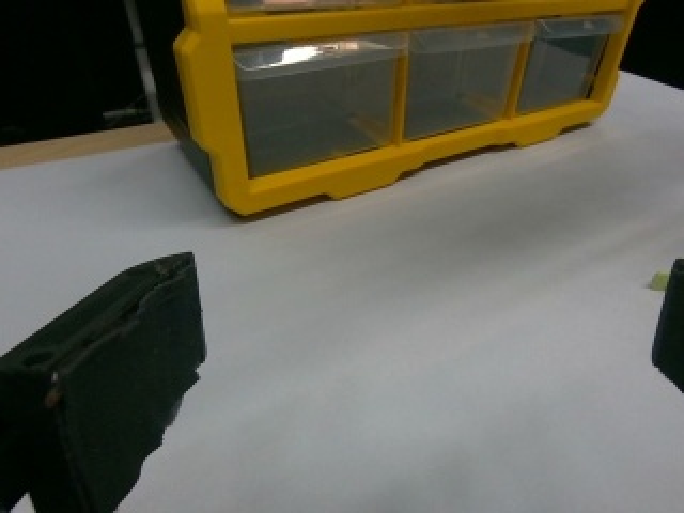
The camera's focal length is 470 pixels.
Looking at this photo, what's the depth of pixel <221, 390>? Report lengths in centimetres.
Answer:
21.0 centimetres.
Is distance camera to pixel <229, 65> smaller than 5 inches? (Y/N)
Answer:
N.
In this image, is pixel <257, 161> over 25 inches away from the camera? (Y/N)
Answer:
N.
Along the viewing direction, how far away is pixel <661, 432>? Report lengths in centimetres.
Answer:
18.7 centimetres.
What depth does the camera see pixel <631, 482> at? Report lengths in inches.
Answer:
6.7 inches.
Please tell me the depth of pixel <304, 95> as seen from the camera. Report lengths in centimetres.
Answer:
29.5 centimetres.
